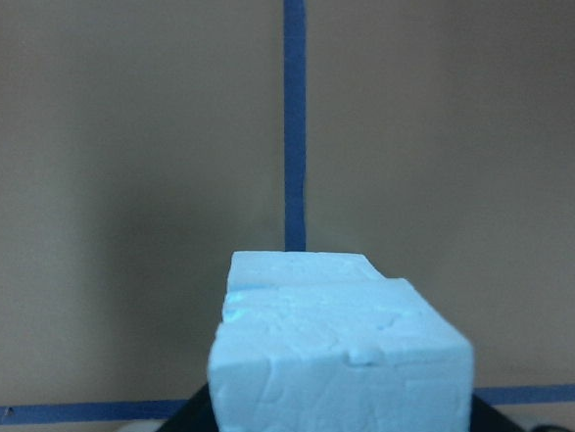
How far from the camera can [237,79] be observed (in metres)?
0.20

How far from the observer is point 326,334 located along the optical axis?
0.378 feet

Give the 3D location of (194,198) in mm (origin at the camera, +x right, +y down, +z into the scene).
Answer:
(-43, -8, 208)

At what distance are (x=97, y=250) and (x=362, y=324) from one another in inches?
5.49

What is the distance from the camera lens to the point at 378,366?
0.342 ft

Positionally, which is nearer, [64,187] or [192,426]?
[192,426]

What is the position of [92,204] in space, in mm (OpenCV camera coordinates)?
(-88, -5, 206)

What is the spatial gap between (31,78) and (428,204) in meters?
0.19

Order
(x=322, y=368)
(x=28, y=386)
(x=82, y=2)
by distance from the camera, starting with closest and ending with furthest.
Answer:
(x=322, y=368) < (x=82, y=2) < (x=28, y=386)

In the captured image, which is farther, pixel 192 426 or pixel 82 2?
pixel 82 2

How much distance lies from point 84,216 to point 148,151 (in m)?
0.04

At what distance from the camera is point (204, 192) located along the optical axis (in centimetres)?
20.7

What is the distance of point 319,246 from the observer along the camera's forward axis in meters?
0.21

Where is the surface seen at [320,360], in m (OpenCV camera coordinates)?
(0.008, 0.033, 0.105)

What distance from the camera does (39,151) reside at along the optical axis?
0.661 ft

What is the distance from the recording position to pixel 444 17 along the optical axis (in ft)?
0.66

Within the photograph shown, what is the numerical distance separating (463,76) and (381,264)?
0.307 feet

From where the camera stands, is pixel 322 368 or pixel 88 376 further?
pixel 88 376

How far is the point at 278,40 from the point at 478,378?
15.3 cm

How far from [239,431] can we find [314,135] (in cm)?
13.4

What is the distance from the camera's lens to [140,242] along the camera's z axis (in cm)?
21.0

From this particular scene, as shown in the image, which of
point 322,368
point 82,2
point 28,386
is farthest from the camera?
point 28,386

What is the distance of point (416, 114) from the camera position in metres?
0.21
